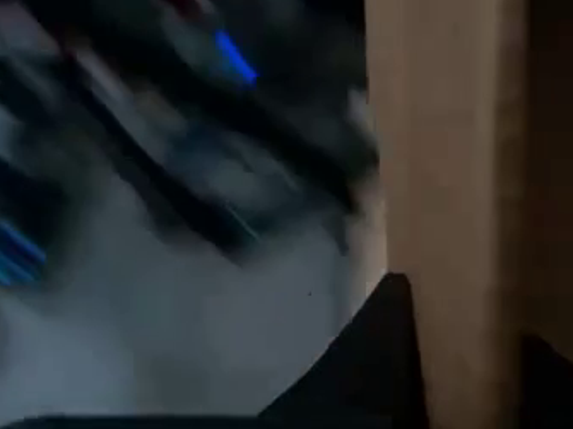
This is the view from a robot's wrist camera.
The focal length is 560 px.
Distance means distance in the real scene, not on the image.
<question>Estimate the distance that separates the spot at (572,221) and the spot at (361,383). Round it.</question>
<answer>around 13 centimetres</answer>
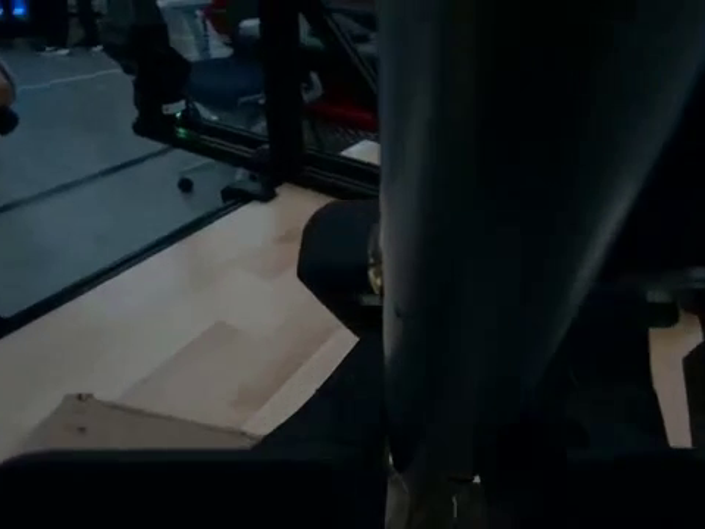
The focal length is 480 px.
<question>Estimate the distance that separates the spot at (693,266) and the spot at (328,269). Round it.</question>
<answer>around 10 centimetres</answer>
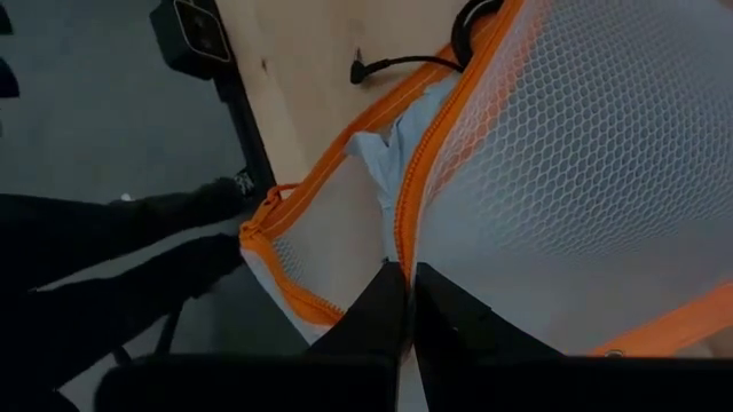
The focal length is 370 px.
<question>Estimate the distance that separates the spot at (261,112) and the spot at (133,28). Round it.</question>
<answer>around 138 centimetres</answer>
